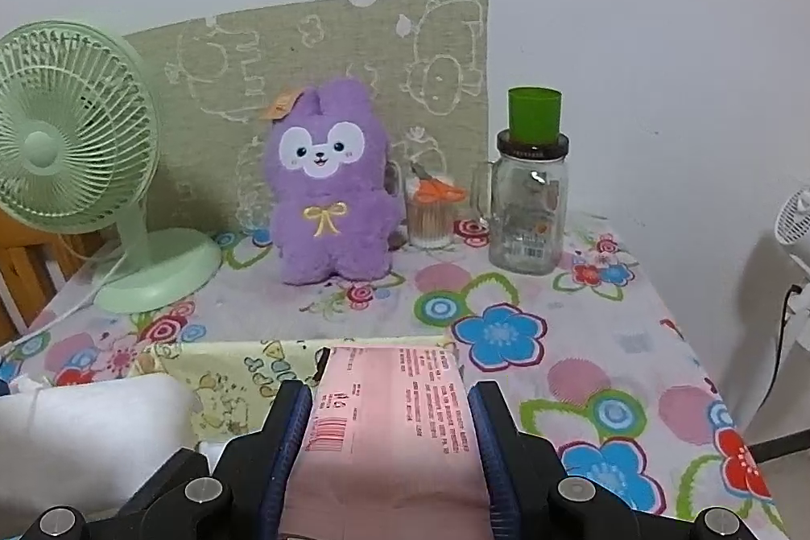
Prompt: If a scanner moves across this frame left to right, which of the green desk fan at (59, 109) or the purple plush rabbit at (336, 217) gets scanned earlier?
Response: the green desk fan

Prompt: If depth keying removed only the more distant of the purple plush rabbit at (336, 217) and the pink soft packet at (390, 461), would the pink soft packet at (390, 461) disappear from the picture?
Response: no

Prompt: Tearing strips off a print of this image starting at its top, which of the green desk fan at (59, 109) or the purple plush rabbit at (336, 217) is torn away first?
Response: the green desk fan

Prompt: If the purple plush rabbit at (336, 217) tows the green desk fan at (59, 109) behind it, which way is the pair heading in the image, right or left?
Response: right

Prompt: Taking the top-left corner as the origin, which would have the maximum y pixel coordinate, the pink soft packet at (390, 461) or the green desk fan at (59, 109)?
Response: the pink soft packet

